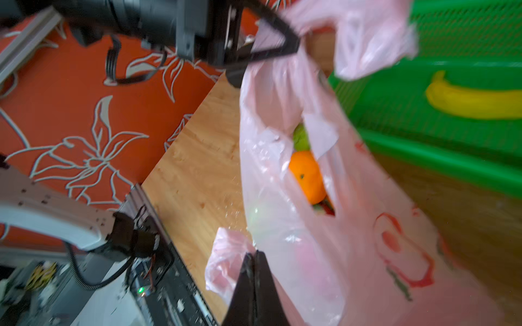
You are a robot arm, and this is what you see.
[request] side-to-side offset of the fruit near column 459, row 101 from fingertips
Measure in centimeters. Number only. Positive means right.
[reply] +31.5
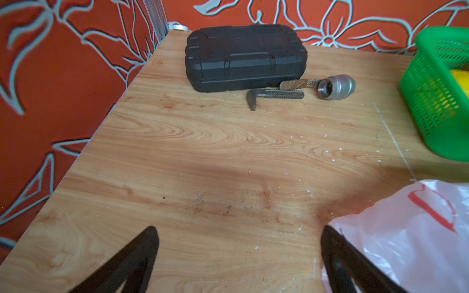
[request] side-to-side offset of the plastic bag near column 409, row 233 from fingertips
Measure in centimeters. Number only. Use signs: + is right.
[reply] +17.3
